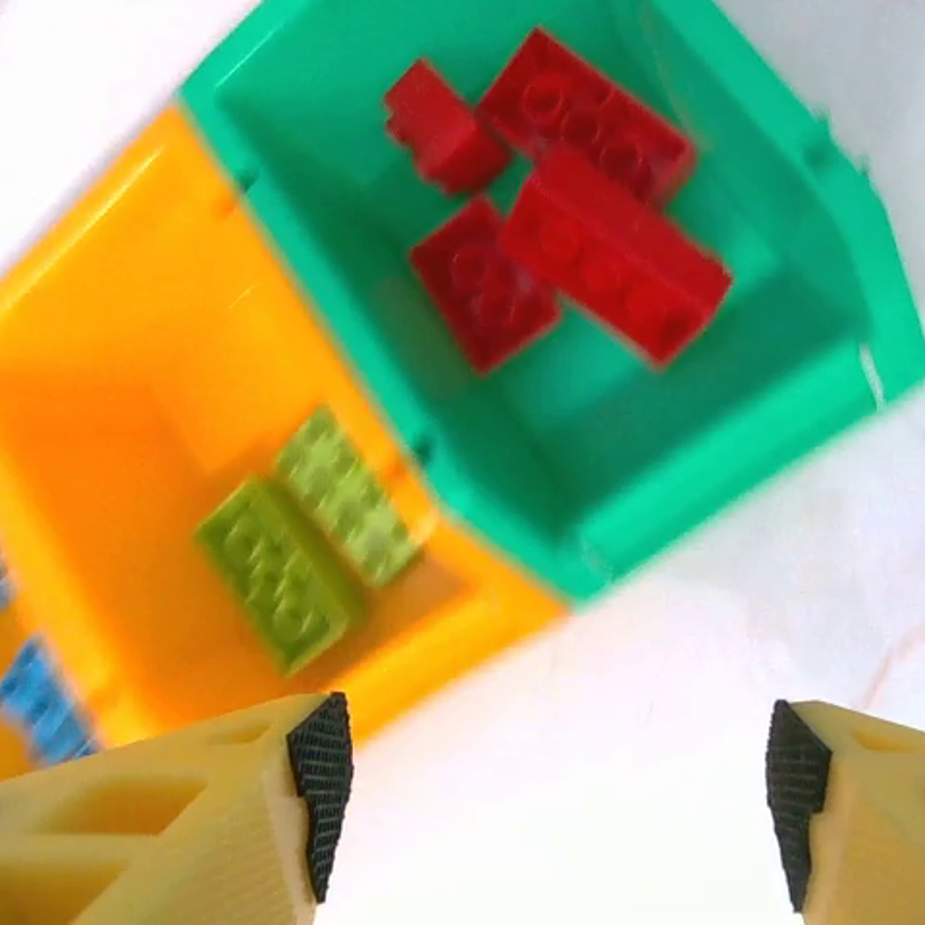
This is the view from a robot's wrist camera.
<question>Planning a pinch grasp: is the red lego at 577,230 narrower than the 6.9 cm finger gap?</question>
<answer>yep</answer>
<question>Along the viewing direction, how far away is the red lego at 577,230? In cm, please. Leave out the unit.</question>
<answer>21.4</answer>
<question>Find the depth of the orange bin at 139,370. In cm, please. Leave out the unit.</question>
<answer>28.9</answer>
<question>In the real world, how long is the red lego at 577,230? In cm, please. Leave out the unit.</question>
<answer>6.4</answer>
